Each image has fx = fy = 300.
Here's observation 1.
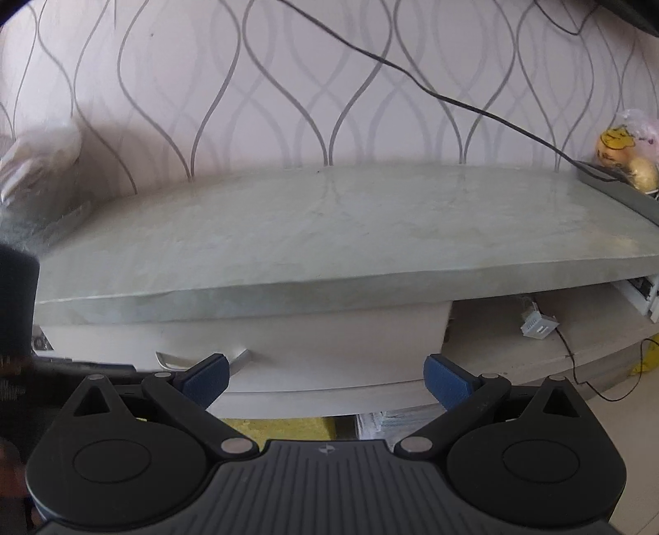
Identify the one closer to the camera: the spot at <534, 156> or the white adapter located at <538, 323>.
I'd say the white adapter located at <538, 323>.
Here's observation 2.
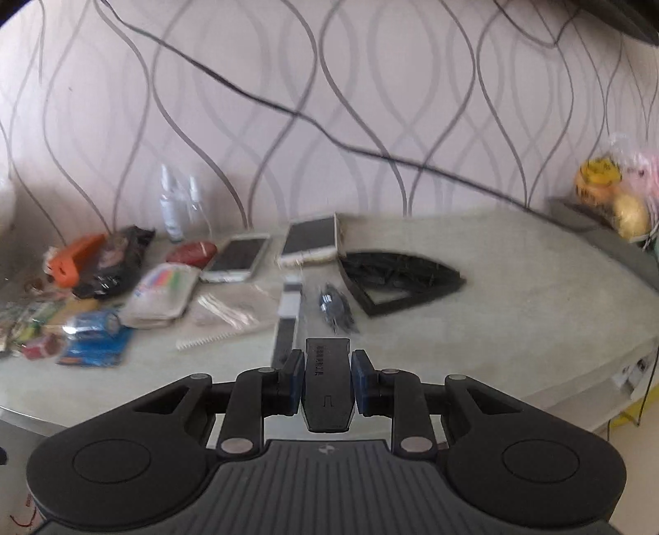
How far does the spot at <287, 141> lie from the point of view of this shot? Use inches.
That's 16.4 inches.
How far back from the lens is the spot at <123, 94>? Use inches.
13.5 inches.
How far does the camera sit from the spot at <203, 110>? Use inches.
The spot at <203, 110> sits about 14.9 inches away.
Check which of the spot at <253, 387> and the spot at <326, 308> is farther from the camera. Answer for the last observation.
My answer is the spot at <326, 308>.
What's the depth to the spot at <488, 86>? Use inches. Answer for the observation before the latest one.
Approximately 17.4 inches.
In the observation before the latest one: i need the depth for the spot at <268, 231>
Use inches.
Somewhere near 11.8 inches.
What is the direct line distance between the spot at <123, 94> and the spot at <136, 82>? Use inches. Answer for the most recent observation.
I get 1.1 inches.
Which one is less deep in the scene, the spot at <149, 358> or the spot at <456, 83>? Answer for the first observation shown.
The closer one is the spot at <149, 358>.
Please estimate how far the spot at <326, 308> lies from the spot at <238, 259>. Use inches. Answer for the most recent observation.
roughly 6.4 inches
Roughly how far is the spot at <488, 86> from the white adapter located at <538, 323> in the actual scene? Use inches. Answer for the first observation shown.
18.0 inches or so.
